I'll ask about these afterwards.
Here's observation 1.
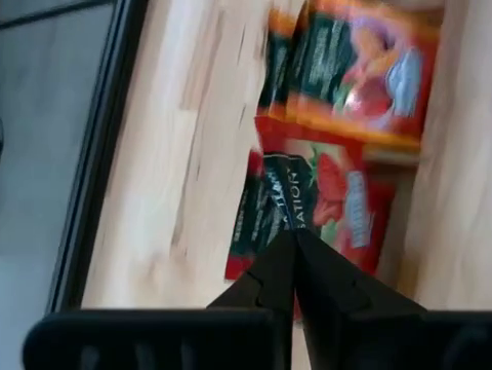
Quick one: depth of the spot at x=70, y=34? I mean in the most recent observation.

207.5 centimeters

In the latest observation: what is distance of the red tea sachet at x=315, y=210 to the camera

15.3 centimeters

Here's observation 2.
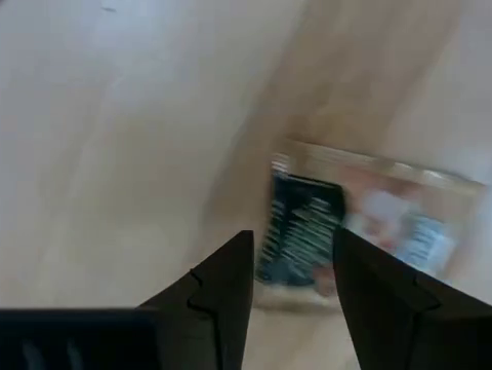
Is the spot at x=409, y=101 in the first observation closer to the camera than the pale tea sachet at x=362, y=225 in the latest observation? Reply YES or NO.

NO

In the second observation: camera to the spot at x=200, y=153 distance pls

11.3 centimeters

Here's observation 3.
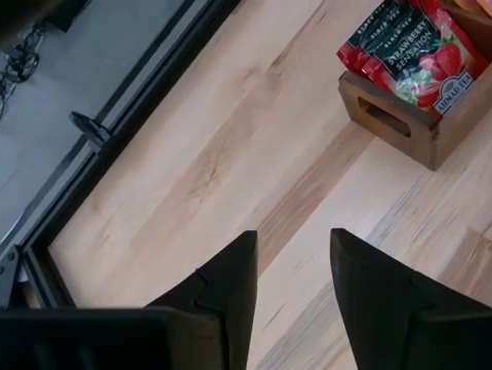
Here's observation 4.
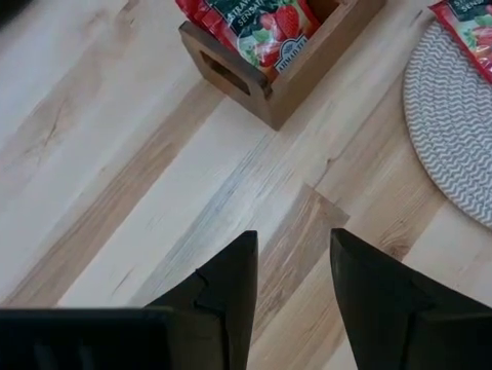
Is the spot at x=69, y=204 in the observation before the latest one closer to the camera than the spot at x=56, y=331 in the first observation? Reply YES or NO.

NO

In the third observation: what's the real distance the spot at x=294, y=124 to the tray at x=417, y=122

12.4 centimeters

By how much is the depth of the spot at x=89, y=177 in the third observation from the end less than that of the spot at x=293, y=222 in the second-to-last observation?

15.2 centimeters

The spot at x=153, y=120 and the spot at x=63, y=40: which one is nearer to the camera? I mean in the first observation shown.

The spot at x=153, y=120

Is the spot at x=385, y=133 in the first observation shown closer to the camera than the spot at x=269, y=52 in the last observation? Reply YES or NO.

YES

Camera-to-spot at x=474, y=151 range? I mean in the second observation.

11.7 centimeters

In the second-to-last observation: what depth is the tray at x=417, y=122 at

18.3 centimeters

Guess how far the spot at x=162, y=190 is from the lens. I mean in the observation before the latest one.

34.3 centimeters

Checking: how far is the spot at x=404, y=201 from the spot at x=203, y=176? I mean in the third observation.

18.1 centimeters

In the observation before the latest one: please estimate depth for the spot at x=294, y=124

29.3 centimeters

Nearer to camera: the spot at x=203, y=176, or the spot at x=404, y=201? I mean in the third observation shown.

The spot at x=404, y=201

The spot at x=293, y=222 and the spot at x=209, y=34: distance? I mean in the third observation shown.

23.9 centimeters

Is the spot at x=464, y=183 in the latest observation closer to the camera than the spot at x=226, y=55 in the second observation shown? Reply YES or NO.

NO

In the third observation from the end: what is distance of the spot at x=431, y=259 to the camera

13.1 centimeters

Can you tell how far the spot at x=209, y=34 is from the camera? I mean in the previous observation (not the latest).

37.4 centimeters

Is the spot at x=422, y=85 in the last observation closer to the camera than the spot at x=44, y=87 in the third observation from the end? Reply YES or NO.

NO

